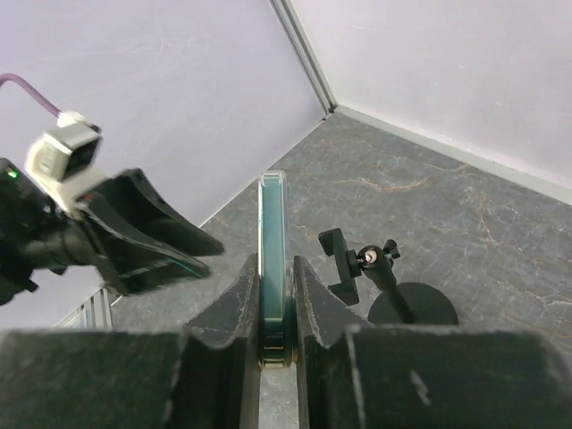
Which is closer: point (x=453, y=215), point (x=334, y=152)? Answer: That's point (x=453, y=215).
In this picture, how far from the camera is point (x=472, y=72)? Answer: Around 480 mm.
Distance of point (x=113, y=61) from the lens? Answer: The camera is 653 mm from point (x=113, y=61).
